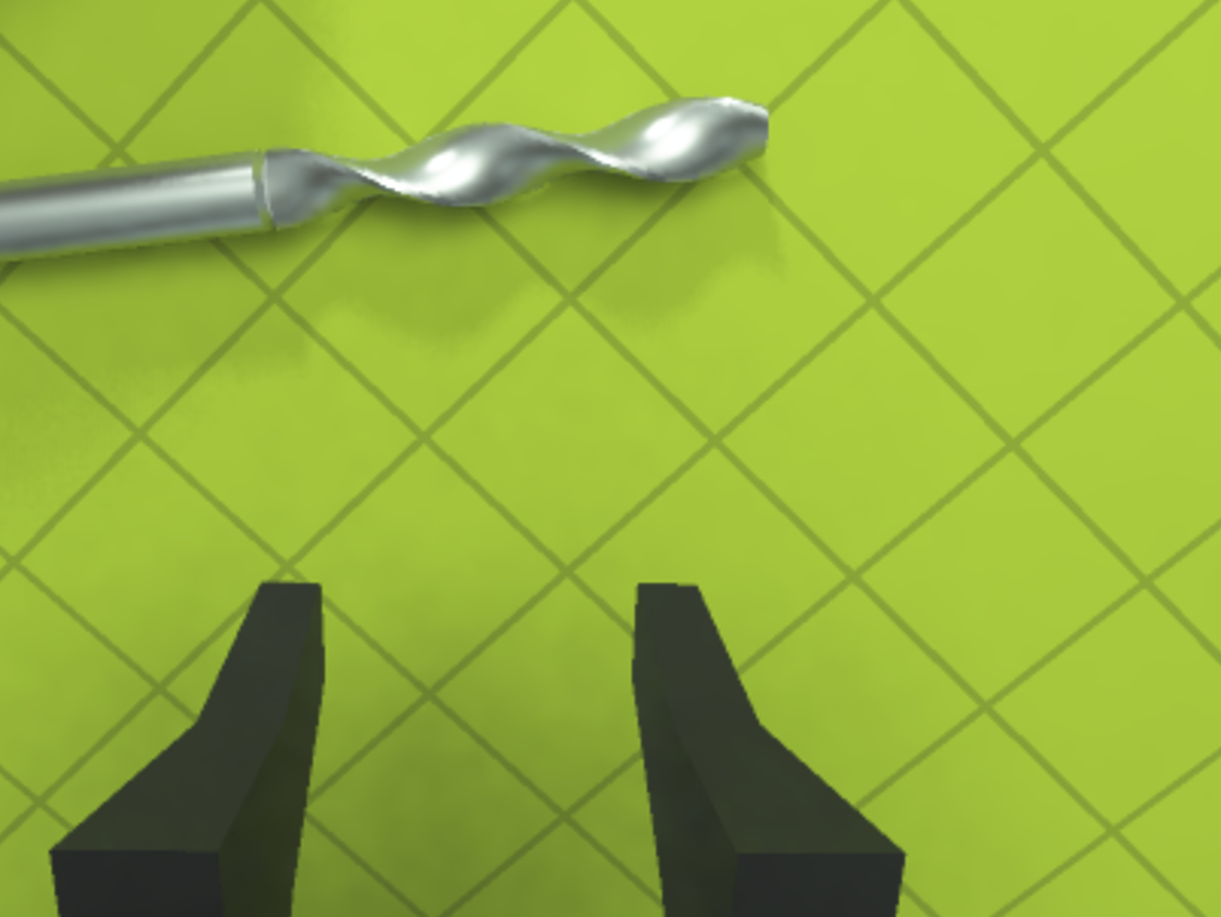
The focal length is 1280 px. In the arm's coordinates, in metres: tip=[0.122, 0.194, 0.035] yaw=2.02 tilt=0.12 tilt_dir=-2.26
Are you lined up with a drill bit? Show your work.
Drill bit: at (299, 186)
Going straight down, the gripper lands at: (498, 445)
Gap right in the image ≈ -0.026 m
Gap up in the image ≈ 0.039 m
Image right, in the arm's axes = (cos(yaw), sin(yaw)) = (cos(2.02), sin(2.02)) = (-0.434, 0.901)
Image up, in the arm's axes = (-sin(yaw), cos(yaw)) = (-0.901, -0.434)
Move = gap right × image right + gap up × image up = -0.026 × (-0.434, 0.901) + 0.039 × (-0.901, -0.434) = (-0.024, -0.040) m
Target = tip + move = (0.122, 0.194) + (-0.024, -0.040) = (0.098, 0.154) m
Length of the move = √((-0.024)² + (-0.040)²) = 0.047 m
Lined up (within 0.02 m)? 0.047 ≥ 0.02, so no
